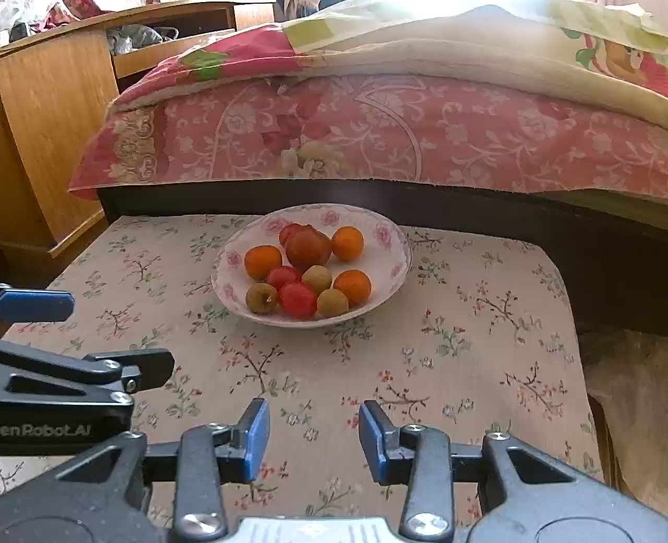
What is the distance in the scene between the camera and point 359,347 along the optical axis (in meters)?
0.305

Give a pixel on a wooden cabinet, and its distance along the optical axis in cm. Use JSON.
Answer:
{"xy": [33, 129], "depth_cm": 64.0}

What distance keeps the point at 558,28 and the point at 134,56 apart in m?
1.010

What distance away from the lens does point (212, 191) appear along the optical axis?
0.475 meters

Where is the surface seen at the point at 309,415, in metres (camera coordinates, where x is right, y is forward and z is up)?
(-0.016, 0.259, -0.100)

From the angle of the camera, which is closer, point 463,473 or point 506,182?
point 463,473

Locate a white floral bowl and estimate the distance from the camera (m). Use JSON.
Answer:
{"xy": [387, 238], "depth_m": 0.380}

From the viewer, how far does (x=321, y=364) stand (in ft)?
0.965

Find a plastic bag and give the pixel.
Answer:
[648, 400]

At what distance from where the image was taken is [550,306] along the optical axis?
12.53 inches

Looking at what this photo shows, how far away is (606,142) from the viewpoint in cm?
31.8

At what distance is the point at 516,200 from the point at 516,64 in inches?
5.77

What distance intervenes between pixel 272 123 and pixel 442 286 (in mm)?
256

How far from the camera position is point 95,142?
473 millimetres

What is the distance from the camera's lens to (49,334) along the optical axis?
1.105 ft

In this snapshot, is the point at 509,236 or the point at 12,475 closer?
the point at 12,475

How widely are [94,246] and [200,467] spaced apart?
1.655 feet

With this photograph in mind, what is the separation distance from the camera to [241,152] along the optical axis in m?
0.442

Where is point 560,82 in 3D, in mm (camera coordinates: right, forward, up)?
(235, 320, 203)

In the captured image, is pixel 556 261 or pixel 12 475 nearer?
pixel 12 475
